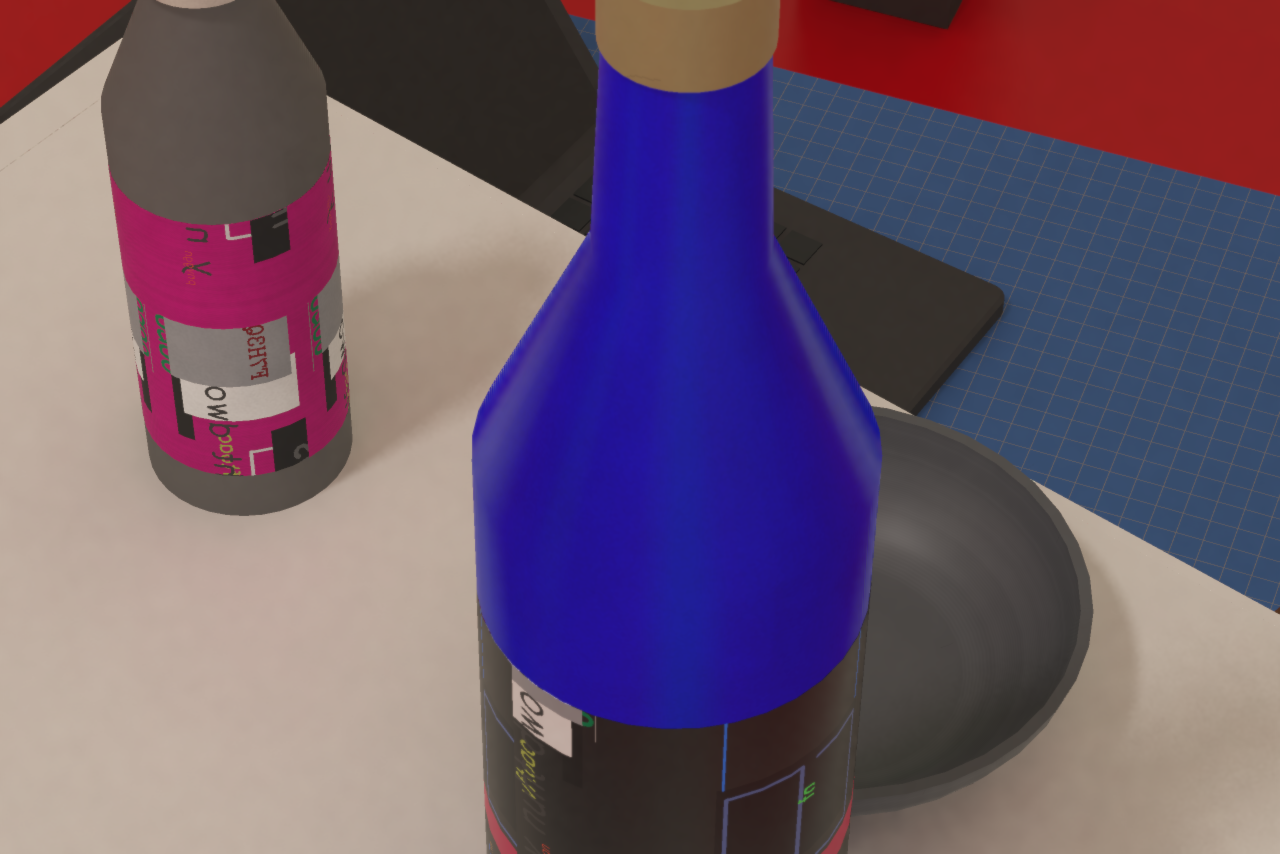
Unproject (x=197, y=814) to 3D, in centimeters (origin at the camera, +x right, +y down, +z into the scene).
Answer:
(-10.4, 9.1, 79.4)

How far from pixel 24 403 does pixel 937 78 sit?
179.2 cm

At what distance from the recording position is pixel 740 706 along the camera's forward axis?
0.620 m

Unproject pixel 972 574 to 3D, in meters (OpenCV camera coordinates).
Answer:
(0.083, 0.037, 0.835)

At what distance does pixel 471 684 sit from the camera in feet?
2.699

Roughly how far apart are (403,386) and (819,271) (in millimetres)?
619

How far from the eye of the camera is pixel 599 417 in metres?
0.586

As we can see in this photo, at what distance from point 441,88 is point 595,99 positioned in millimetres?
93

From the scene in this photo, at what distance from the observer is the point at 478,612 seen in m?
0.646

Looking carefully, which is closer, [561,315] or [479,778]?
[561,315]

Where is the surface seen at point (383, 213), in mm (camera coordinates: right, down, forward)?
(-72, -60, 940)

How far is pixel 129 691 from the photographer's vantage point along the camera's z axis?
2.690ft

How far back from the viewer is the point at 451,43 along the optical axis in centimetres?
149.1

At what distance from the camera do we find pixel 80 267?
92.4 cm

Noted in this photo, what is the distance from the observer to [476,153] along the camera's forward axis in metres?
1.497

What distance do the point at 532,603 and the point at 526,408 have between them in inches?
1.48

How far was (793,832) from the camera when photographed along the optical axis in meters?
0.658

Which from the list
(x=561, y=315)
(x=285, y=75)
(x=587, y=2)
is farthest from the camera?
(x=587, y=2)

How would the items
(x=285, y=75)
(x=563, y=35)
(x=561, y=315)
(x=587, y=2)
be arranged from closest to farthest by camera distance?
(x=561, y=315) → (x=285, y=75) → (x=563, y=35) → (x=587, y=2)

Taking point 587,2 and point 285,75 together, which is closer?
point 285,75

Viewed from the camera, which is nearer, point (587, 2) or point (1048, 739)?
point (1048, 739)

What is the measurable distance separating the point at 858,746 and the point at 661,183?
0.279 meters
